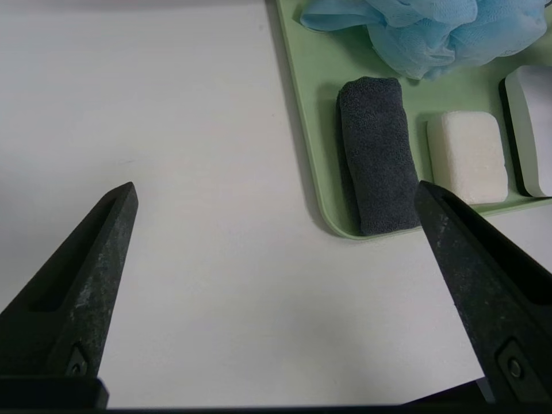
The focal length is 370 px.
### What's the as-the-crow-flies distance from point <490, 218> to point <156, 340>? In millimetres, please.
approximately 326 mm

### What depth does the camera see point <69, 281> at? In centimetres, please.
approximately 7.9 cm

